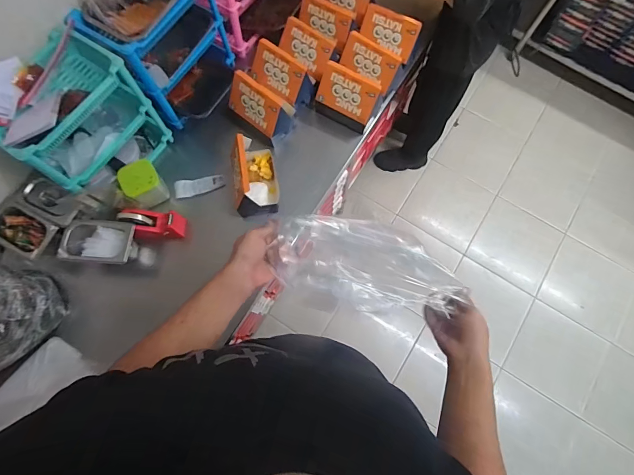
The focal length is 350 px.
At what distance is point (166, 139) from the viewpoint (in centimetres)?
104.1

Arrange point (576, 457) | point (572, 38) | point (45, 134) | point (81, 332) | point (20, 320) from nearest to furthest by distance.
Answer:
1. point (45, 134)
2. point (20, 320)
3. point (81, 332)
4. point (576, 457)
5. point (572, 38)

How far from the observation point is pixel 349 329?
5.660ft

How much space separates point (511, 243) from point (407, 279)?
4.871 feet

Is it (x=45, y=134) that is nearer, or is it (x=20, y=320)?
(x=45, y=134)

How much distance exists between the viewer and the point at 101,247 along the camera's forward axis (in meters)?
0.90

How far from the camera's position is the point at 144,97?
890 millimetres

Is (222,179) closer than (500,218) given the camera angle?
Yes

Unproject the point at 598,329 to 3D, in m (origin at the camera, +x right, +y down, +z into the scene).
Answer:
(1.416, 0.461, 1.763)

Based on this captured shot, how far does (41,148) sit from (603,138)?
2.46 metres

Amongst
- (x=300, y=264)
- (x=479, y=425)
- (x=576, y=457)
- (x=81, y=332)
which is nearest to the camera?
(x=479, y=425)

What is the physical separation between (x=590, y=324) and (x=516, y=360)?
0.47m

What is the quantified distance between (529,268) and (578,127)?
839mm

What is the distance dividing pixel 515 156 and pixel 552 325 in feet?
2.97

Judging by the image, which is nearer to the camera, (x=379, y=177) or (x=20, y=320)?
(x=20, y=320)

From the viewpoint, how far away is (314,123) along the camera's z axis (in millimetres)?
1152

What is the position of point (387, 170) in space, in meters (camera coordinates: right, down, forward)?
(0.383, -0.360, 1.893)

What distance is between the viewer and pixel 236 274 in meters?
0.55

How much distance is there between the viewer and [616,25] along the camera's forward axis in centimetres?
171.4

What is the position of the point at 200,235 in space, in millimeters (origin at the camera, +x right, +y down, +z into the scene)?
(-356, -8, 1076)

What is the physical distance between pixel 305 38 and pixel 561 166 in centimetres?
158.8

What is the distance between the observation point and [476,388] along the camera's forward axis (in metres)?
0.53

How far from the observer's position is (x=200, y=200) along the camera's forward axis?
1059 mm
